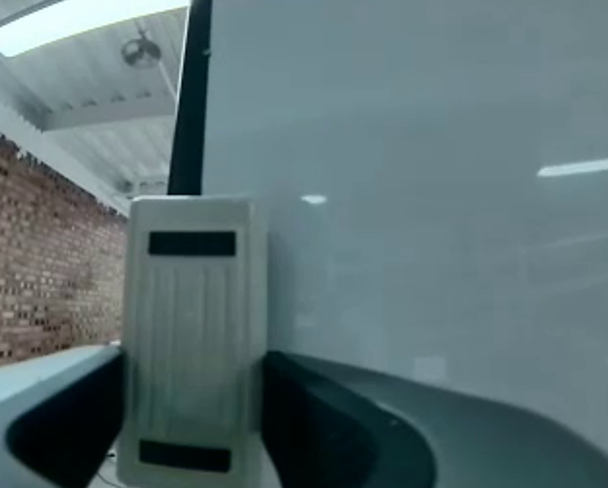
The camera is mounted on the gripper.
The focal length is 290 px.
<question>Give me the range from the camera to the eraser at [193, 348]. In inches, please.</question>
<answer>Around 3.8 inches</answer>
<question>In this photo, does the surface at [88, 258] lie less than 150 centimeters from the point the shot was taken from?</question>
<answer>No</answer>
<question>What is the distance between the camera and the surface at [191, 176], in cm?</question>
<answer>Around 15.0 centimeters</answer>
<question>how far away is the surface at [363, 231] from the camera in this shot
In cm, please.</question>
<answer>Around 15.4 centimeters</answer>
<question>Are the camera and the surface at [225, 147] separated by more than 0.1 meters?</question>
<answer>Yes</answer>
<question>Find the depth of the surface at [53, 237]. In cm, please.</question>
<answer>Around 198.3 centimeters</answer>
